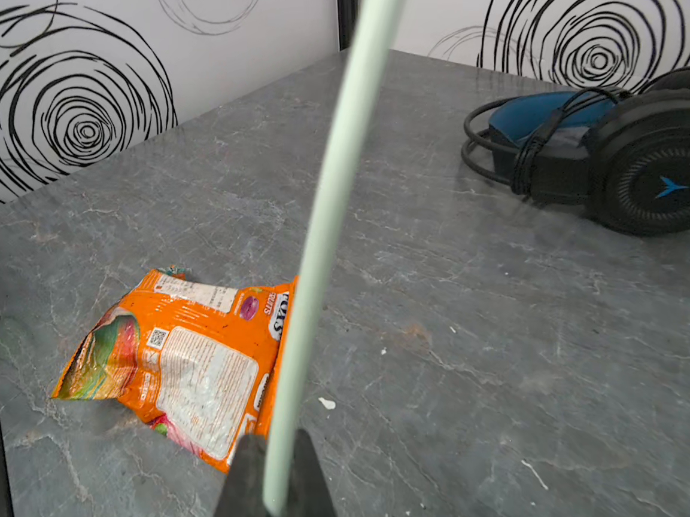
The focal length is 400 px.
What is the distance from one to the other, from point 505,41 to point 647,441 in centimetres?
56.4

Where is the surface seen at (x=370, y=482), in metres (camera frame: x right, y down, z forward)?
(0.011, 0.117, 0.244)

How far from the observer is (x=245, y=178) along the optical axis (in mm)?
464

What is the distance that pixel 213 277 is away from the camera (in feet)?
1.162

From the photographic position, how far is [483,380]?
0.942 ft

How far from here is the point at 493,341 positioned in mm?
308

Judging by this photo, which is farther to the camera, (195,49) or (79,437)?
(195,49)

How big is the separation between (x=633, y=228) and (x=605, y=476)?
0.189 meters

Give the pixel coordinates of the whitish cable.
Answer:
[337, 177]

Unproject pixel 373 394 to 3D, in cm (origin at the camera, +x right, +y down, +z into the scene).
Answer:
(1.5, 8.2, 28.0)

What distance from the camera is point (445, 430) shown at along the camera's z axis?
0.265m

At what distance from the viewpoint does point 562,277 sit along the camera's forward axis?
34.6cm

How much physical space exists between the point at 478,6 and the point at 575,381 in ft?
1.885

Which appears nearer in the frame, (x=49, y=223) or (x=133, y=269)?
(x=133, y=269)

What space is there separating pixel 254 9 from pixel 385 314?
1.932 feet

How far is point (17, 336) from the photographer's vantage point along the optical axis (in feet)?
1.020

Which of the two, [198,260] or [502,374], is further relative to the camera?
[198,260]

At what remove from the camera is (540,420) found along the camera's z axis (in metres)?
0.270
